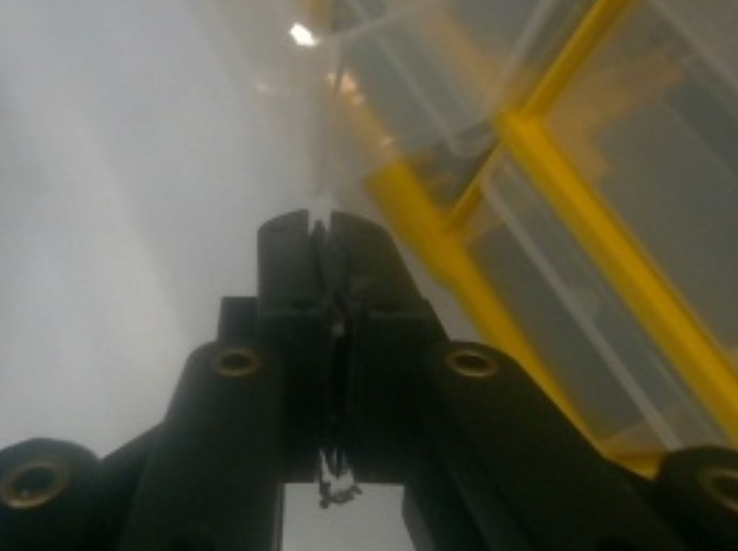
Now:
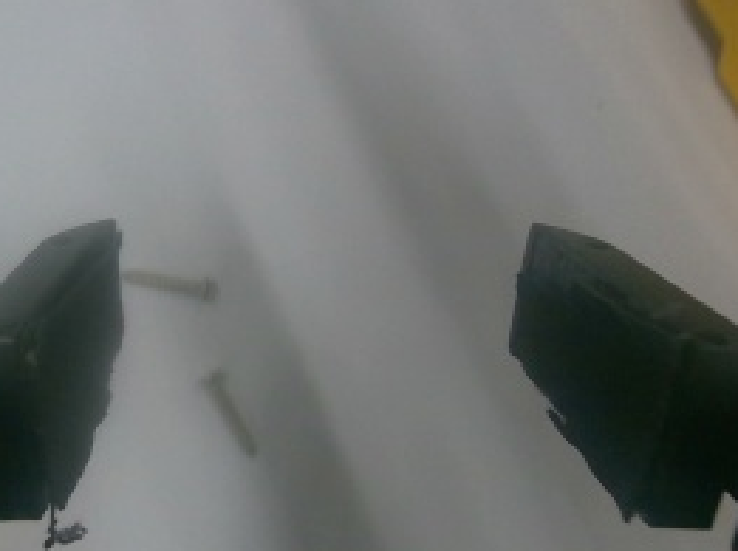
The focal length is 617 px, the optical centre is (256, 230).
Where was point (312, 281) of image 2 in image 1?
out of view
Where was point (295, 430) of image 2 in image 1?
out of view
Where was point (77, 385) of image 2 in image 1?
on the gripper
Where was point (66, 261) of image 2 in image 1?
on the gripper
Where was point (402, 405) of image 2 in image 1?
out of view
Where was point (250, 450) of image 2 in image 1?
out of view
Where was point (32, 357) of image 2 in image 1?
on the gripper
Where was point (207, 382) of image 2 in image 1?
out of view
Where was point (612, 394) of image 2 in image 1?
on the gripper
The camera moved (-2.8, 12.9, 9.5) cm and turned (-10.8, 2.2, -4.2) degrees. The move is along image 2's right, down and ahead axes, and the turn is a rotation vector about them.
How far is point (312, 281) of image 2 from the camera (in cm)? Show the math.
In image 1: out of view, so can't triangulate
Depth by eye ≈ 17.5 cm
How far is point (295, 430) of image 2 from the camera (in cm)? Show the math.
In image 1: out of view, so can't triangulate
Depth by eye ≈ 16.6 cm
